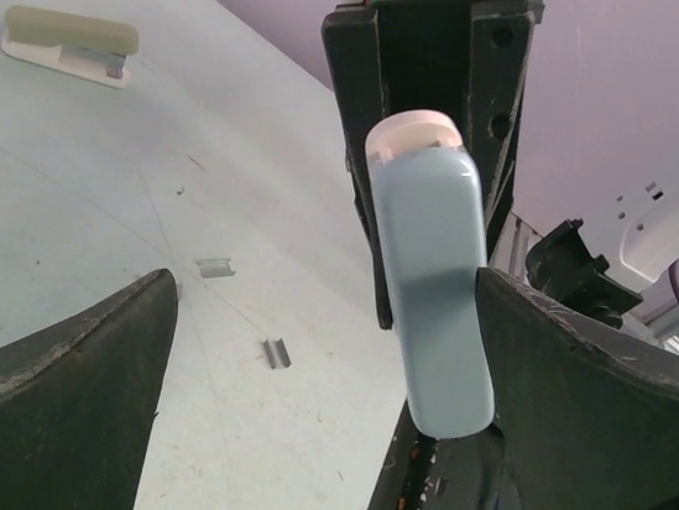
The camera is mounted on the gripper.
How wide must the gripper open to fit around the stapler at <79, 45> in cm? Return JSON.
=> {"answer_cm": 5.0}
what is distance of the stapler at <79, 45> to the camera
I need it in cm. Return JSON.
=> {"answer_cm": 46.3}
